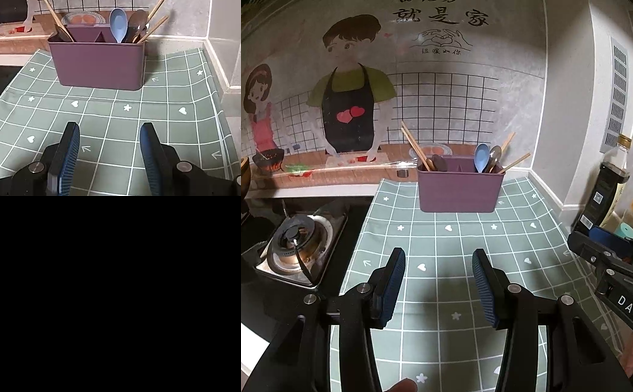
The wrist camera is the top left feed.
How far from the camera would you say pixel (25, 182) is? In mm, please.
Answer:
69 mm
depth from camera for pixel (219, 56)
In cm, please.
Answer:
37.5 cm
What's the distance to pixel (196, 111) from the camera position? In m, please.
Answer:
0.351 m
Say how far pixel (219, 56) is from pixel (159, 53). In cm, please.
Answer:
16.4 cm
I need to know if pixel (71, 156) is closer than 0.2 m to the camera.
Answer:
Yes
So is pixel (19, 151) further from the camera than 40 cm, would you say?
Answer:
No
